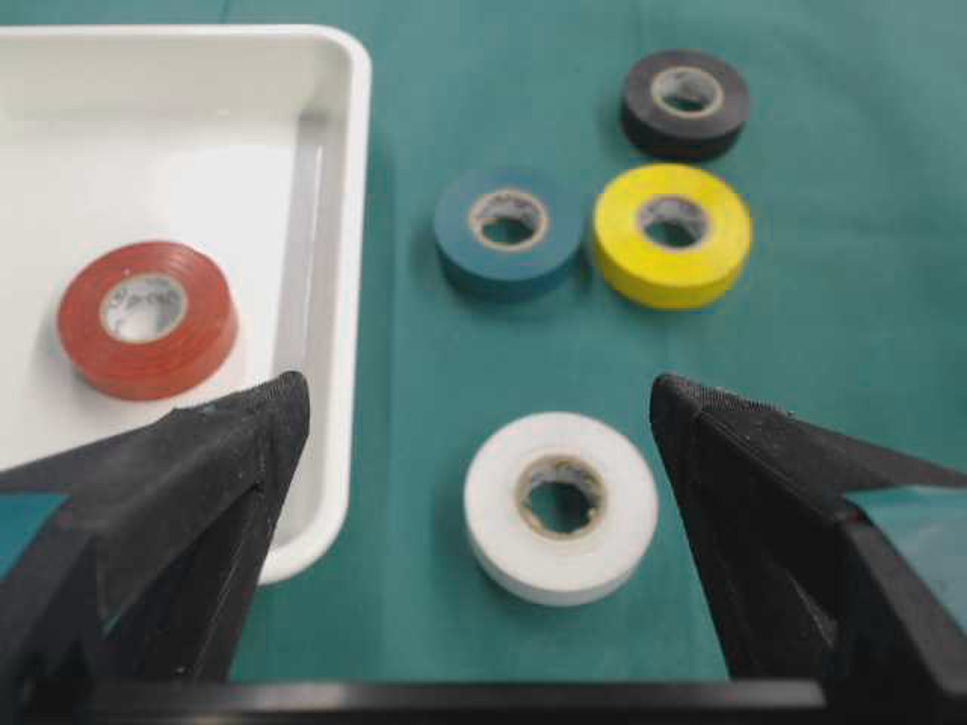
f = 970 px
Determine the physical width of the white roll at pixel 549,567.
A: 5.2 centimetres
B: 7.6 centimetres
C: 3.6 centimetres
D: 2.5 centimetres
Answer: B
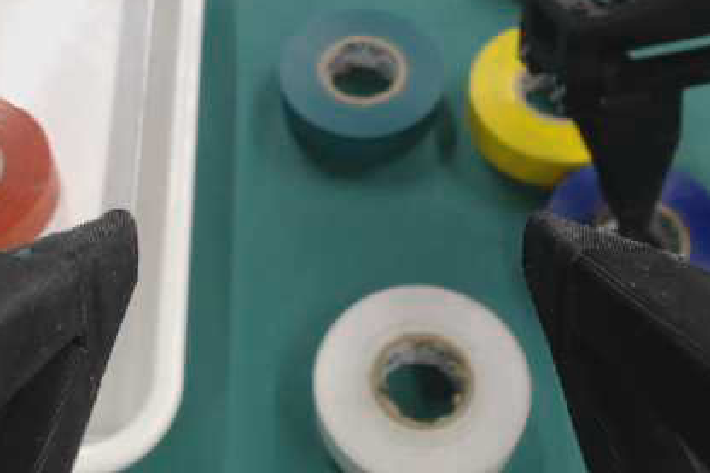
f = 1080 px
Determine the physical width of the teal roll at pixel 362,75.
A: 13.3 centimetres
B: 6.8 centimetres
Answer: B
